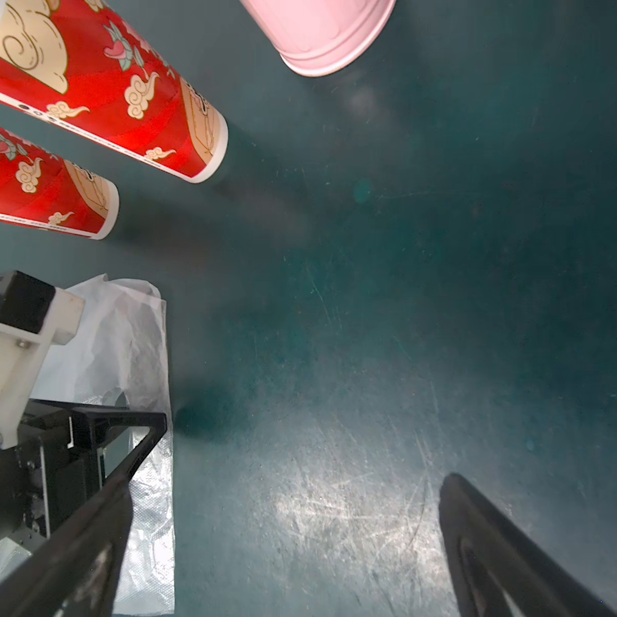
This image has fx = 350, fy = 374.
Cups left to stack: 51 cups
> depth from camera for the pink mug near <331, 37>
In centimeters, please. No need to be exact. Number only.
22
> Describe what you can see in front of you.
I'm looking down at a scuffed dark green surface, with two patterned red paper cups at the upper left and part of a pink cup-like object at the top. On the left, a black and white mechanical device sits over some clear plastic. Two dark gripper fingers show at the bottom of the view.
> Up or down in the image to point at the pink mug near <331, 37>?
up
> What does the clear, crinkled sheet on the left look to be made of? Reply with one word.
Plastic
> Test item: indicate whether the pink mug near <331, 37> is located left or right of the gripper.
right
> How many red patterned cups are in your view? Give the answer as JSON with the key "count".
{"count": 2}
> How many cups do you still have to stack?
51 cups
